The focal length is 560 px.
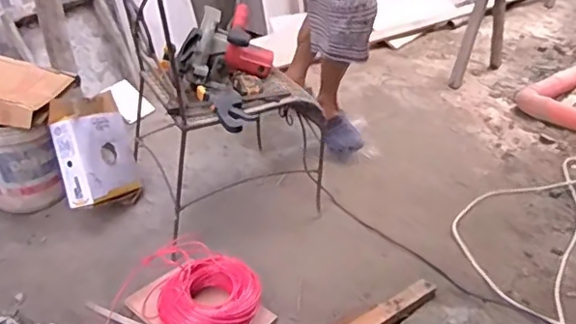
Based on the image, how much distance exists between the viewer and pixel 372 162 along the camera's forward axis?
2.021 m

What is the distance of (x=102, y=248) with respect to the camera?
1539 millimetres

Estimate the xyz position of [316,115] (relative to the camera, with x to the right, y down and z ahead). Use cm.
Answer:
(7.3, -13.0, 158.4)

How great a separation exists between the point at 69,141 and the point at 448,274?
3.636 ft

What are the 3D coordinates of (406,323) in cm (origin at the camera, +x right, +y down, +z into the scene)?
(26.2, 36.7, 131.1)

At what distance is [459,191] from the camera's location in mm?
1880

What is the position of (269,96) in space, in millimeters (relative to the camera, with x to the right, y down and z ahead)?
(-57, -177, 1502)

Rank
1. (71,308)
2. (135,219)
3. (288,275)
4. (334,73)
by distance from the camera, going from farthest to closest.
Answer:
1. (334,73)
2. (135,219)
3. (288,275)
4. (71,308)

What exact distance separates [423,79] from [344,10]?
3.455 feet

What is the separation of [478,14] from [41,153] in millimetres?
1965

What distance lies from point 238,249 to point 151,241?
249mm

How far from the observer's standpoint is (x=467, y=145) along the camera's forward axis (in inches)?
84.56

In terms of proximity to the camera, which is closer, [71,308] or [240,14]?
[71,308]

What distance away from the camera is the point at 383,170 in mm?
1969

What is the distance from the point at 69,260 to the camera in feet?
4.877

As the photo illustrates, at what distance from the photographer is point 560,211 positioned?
5.862ft

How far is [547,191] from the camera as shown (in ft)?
6.205

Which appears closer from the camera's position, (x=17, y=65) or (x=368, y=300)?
(x=368, y=300)

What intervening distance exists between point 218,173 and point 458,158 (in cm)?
85.2

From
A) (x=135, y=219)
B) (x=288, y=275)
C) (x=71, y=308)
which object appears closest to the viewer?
(x=71, y=308)

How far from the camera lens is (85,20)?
2188mm

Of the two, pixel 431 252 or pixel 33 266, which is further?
pixel 431 252

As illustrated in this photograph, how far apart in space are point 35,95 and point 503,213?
56.61 inches
